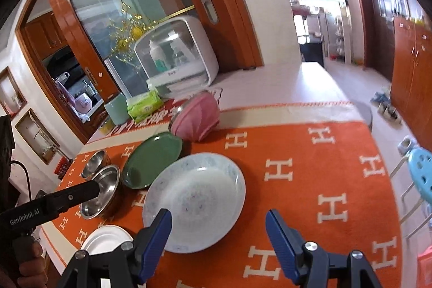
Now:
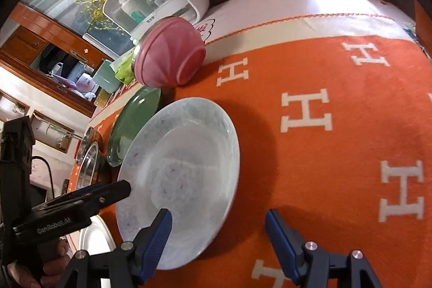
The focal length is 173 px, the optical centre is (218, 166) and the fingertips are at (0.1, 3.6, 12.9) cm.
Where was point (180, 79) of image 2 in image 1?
[201, 138]
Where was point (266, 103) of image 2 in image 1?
[256, 164]
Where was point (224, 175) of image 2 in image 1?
[232, 202]
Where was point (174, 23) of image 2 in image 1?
[208, 99]
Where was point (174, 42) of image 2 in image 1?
[206, 113]
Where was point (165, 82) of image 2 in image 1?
[191, 138]
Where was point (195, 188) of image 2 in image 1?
[211, 208]
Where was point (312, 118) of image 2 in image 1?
[281, 174]
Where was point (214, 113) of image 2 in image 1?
[228, 165]
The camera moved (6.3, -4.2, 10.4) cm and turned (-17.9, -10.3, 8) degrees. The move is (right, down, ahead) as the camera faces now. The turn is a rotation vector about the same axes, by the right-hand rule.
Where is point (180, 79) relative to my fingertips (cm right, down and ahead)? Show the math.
In image 1: (201, 138)
Lens distortion: too large to triangulate
Depth ≈ 21.4 cm
Right of the camera ≈ -5.3 cm
Down from the camera ≈ -12.1 cm
Offset = (right, down, depth) − fingertips = (-5.3, -12.1, 21.4) − (0.1, 3.6, 12.9) = (-5.4, -15.7, 8.5) cm
Between the fingers? no
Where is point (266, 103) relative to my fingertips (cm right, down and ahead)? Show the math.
In image 1: (256, 164)
Lens distortion: small
Corrected for the turn = (256, 164) rotated by (17.9, 10.3, -8) degrees = (289, 98)
Parallax in x = 289 − 266 = 23 px
Pixels from centre = 289 − 218 = 71 px
Depth = (focal length × move right − pixels from centre × move ahead) ÷ parallax = (173 × 6.3 − 71 × 10.4) ÷ 23 = (1089.9 − 738.4) ÷ 23 = 351.5 ÷ 23 = 15.3 cm
Right of the camera ≈ 4.6 cm
Down from the camera ≈ -6.0 cm
Offset = (right, down, depth) − fingertips = (4.6, -6.0, 15.3) − (0.1, 3.6, 12.9) = (4.5, -9.6, 2.4) cm
Between the fingers? no
